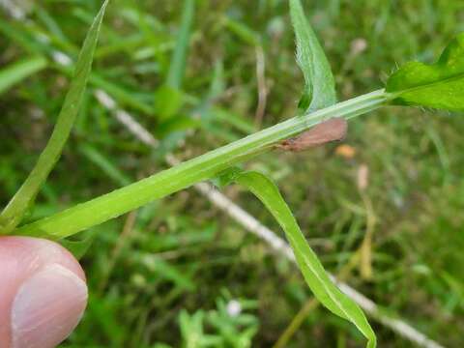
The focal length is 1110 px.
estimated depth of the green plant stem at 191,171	7 in
